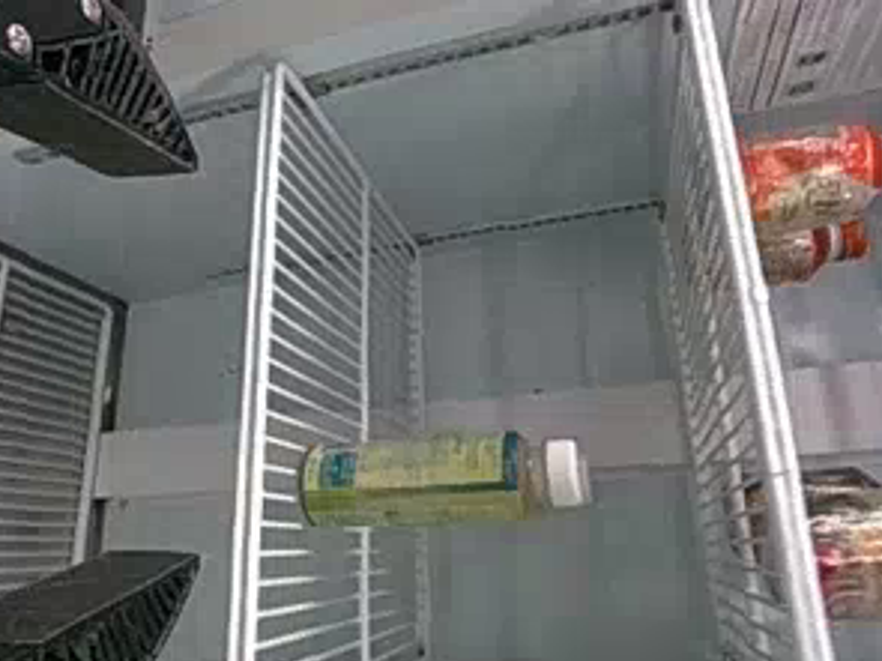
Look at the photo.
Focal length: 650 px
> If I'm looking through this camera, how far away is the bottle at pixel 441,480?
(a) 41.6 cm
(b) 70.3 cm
(a) 41.6 cm
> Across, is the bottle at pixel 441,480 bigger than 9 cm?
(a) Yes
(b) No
(b) No
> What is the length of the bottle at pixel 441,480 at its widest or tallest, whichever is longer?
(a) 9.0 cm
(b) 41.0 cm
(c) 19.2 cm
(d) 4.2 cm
(c) 19.2 cm
